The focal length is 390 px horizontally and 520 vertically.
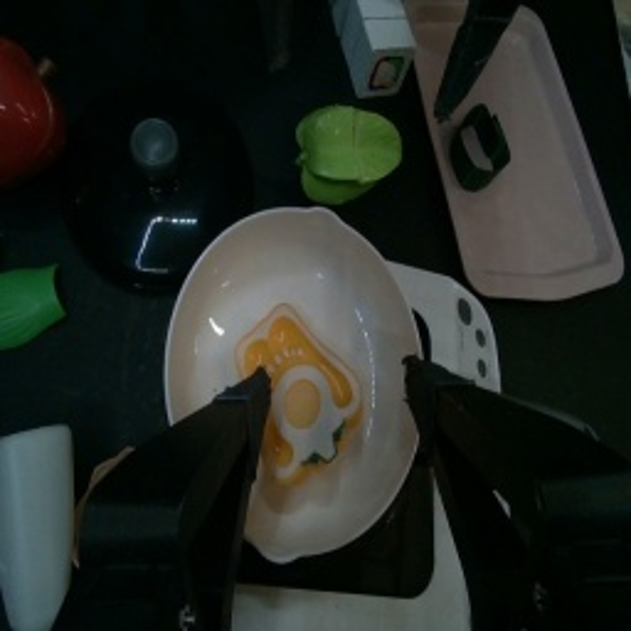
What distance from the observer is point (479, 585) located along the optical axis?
0.323 feet

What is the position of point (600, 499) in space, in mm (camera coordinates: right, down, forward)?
(52, 25, 70)

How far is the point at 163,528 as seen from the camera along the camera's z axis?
0.231 feet

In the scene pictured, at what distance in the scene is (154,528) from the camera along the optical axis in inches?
2.77

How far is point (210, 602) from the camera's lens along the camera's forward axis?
9.8 cm

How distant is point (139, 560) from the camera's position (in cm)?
7.0

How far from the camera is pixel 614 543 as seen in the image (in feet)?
0.230

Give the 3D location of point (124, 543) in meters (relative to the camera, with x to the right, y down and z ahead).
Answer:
(-0.035, 0.031, 0.070)

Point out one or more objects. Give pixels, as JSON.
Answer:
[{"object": "white bowl", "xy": [247, 297]}, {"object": "black pot lid", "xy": [154, 198]}]

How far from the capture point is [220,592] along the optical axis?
0.324 feet

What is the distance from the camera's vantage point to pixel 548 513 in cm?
7.0
